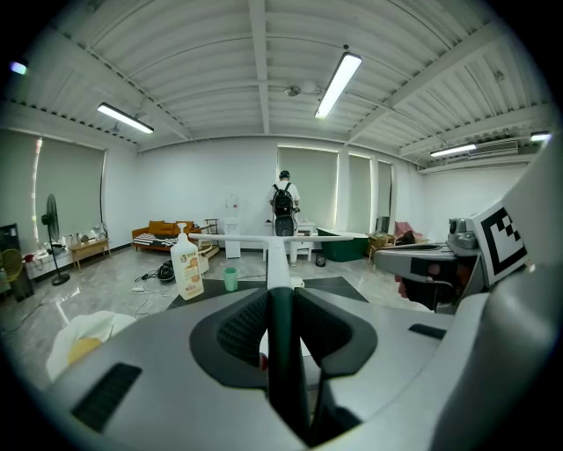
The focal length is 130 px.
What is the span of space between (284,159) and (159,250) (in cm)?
390.1

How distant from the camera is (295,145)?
3079 mm

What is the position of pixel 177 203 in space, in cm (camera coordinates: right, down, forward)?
(-265.3, -52.5, 291.9)

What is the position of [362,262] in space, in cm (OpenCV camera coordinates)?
(189.8, 91.0, 271.3)

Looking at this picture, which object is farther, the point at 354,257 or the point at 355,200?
the point at 355,200

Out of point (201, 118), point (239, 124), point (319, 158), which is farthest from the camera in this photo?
point (319, 158)

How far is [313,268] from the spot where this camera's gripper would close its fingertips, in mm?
2655

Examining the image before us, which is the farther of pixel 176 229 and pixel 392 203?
pixel 392 203

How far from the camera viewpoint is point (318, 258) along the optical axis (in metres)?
2.709

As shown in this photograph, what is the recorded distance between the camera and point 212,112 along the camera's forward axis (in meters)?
2.019

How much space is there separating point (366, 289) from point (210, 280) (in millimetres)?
2206

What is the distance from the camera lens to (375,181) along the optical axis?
3.415m

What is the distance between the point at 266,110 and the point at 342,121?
1.661 metres

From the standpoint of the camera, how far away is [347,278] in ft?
6.925

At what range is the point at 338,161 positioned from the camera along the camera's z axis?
3.303m

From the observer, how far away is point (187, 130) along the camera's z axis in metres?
2.389

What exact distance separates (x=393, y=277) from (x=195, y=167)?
4.977m

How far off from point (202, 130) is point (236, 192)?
1.776 m

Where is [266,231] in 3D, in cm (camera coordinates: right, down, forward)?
(-26.9, 15.9, 267.8)

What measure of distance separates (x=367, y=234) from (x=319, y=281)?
315.7 cm

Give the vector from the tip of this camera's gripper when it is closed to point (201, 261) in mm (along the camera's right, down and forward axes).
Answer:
(-1399, 619, 2015)

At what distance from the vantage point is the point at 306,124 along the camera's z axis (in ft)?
8.588

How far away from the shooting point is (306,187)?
130.87 inches

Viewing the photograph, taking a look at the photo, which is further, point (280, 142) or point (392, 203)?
point (392, 203)

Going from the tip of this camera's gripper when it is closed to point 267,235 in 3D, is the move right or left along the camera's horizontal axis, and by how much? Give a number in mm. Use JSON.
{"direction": "left", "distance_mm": 261}

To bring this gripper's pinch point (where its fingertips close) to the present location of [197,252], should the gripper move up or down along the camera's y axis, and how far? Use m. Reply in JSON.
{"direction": "down", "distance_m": 0.069}

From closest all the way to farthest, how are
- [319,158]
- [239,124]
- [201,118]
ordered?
[201,118] < [239,124] < [319,158]
